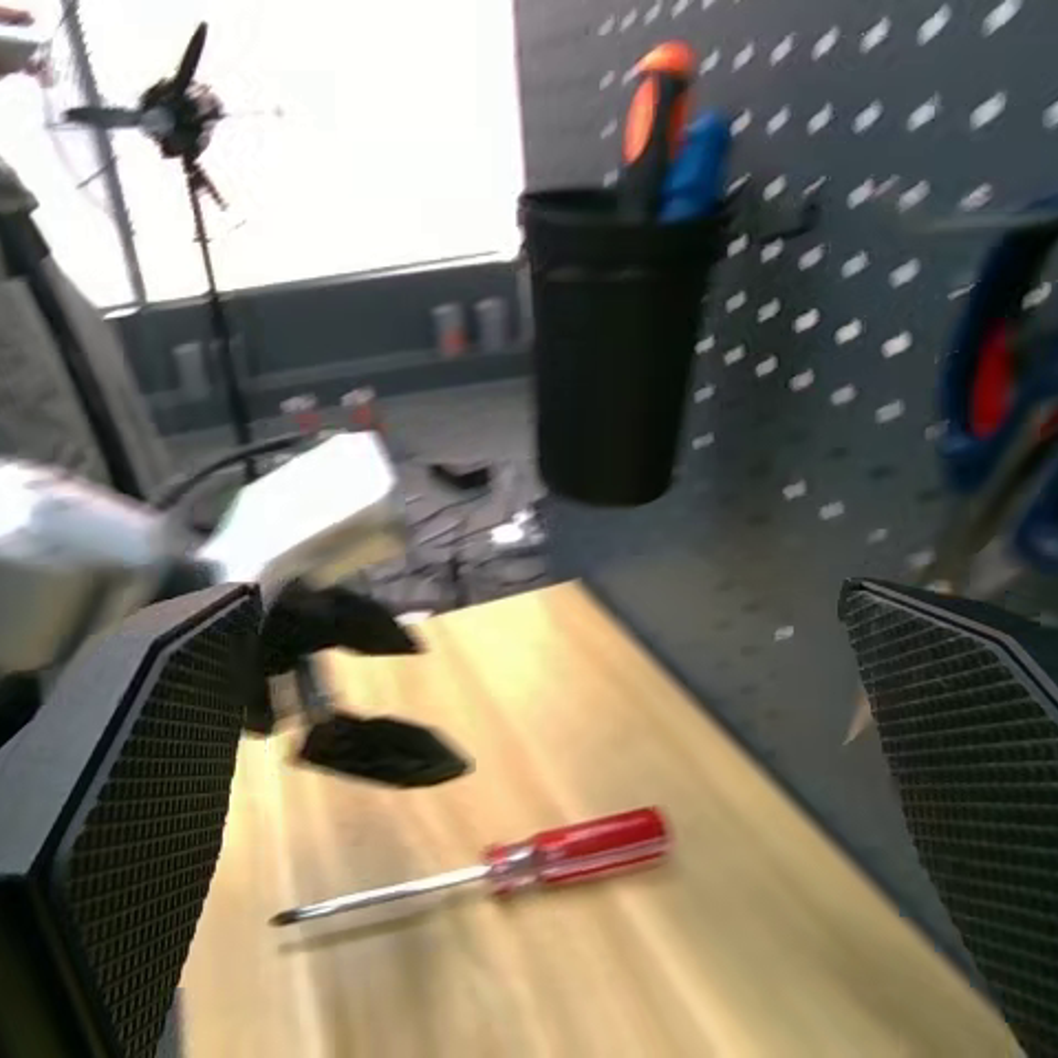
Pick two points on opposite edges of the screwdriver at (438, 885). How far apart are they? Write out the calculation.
Physical span ≈ 18.0 cm
Edge pixels: (272, 924), (669, 831)
Span in pixels = √((669 − 272)² + (924 − 831)²) = 408 px
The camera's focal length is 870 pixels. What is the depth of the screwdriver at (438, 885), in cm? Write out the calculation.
Depth = focal length × physical span / span in pixels = 870 × 18.0 / 408 = 38.4 cm
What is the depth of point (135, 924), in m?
0.07
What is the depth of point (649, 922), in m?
0.36
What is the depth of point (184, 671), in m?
0.08
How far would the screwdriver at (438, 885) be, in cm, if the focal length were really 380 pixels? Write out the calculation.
Depth = focal length × physical span / span in pixels = 380 × 18.0 / 408 = 16.8 cm
